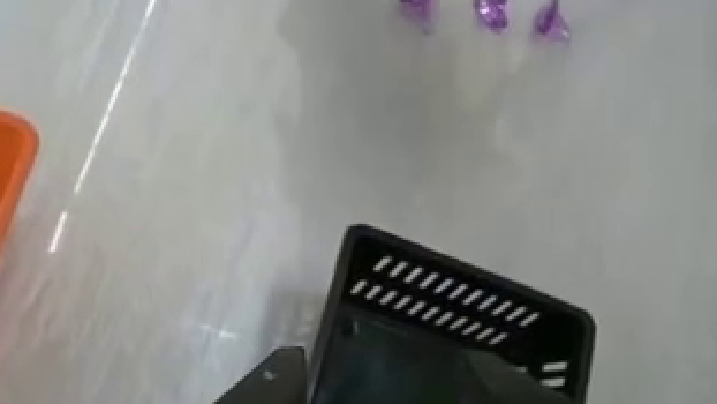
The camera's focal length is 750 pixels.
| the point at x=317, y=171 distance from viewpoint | 13.8 in. |
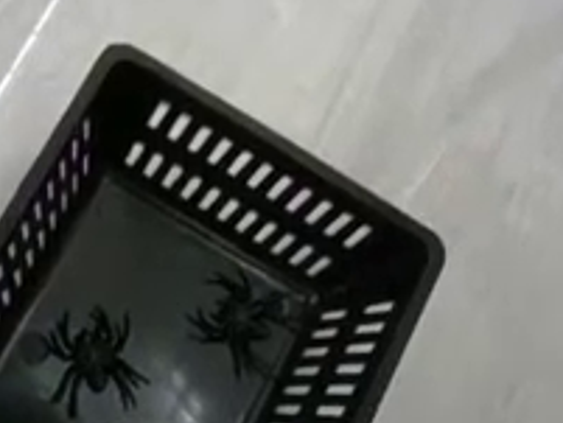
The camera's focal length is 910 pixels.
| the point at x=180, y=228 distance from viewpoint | 11.6 in. |
